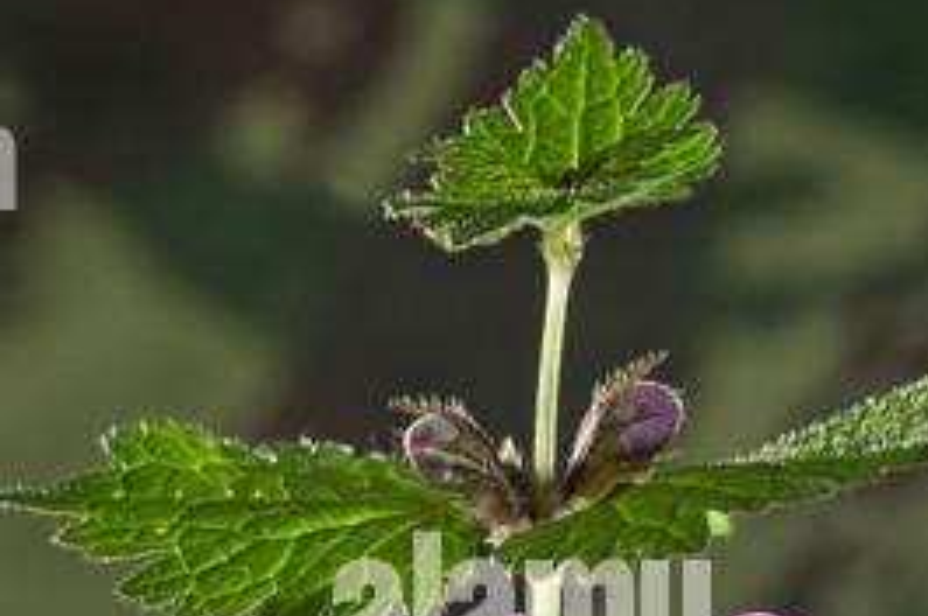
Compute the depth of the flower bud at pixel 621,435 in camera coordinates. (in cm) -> The flower bud at pixel 621,435 sits about 28.1 centimetres away.
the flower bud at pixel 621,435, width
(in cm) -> roughly 0.7 centimetres
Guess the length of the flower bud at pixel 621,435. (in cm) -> 1.2 centimetres end to end.
